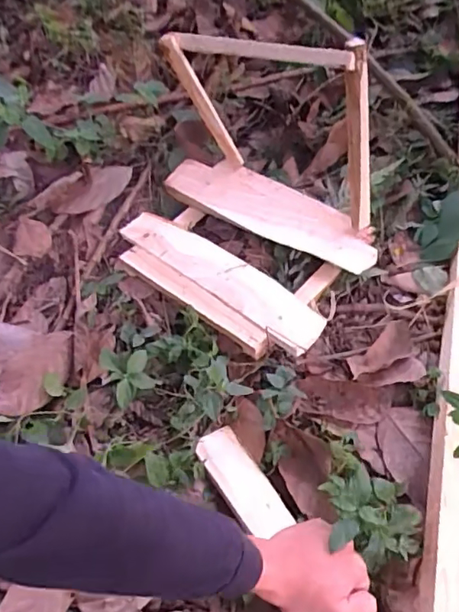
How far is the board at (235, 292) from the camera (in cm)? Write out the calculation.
Endpoints: (126, 225), (310, 344)
Real span ~ 31.1 cm
Span in pixels = sqrt((310 - 126)**2 + (344 - 225)**2) = 219 px
Focal length ~ 530 px
Distance = focal length * real span / span in pixels = 530 * 31.1 / 219 = 75.3 cm
